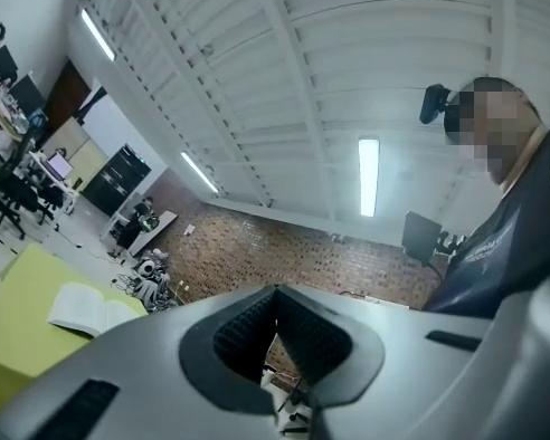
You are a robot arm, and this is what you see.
how far away is point (142, 159) from the camera in this shot
Use meters. Answer: approx. 6.67 m
Distance from camera to point (216, 202) minus distance to point (235, 172): what is it in meters? Answer: approx. 1.08 m
What's the range from the camera to point (162, 136) in meters? Answer: approx. 3.16 m
Which one's further back, point (297, 265) or point (231, 175)? Answer: point (231, 175)
In three-dimensional space, how far apart are point (297, 265) and point (216, 202) in meters? Answer: approx. 2.96 m
Let me know whether point (182, 251) is farther from the camera than 7.3 m. Answer: no
